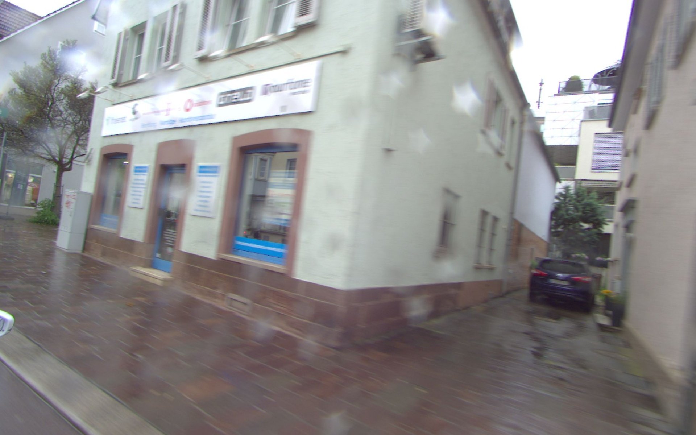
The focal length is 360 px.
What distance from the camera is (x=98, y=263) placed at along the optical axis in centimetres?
803

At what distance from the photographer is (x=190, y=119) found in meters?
6.71

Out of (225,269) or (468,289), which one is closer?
(225,269)

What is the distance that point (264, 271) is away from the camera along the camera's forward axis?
17.2ft

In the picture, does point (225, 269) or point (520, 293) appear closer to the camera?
point (225, 269)

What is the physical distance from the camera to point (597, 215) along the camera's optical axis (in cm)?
1964

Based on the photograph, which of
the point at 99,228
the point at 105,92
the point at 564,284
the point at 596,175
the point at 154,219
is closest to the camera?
the point at 154,219

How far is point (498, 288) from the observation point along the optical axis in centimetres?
1130

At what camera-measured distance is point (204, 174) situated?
637 centimetres

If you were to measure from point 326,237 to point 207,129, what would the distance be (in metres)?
3.38

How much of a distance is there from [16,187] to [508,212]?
19334 millimetres

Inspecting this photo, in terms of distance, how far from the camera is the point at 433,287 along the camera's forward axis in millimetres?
6765

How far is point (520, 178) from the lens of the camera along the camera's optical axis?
12613mm

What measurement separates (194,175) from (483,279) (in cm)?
752

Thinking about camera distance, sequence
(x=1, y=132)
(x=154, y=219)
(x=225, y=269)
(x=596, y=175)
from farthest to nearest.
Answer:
(x=596, y=175) > (x=1, y=132) > (x=154, y=219) > (x=225, y=269)

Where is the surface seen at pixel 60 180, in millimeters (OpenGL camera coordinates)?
(-12760, 1973, -15788)

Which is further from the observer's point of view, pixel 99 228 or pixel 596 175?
pixel 596 175

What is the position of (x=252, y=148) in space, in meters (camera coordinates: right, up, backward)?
(-1.60, 1.24, -5.88)

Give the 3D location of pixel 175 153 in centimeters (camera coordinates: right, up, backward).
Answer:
(-337, 138, -694)

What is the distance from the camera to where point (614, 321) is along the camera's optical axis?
8149mm

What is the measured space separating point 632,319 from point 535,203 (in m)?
8.93

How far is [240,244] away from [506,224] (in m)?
8.83

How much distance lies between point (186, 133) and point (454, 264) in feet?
19.4
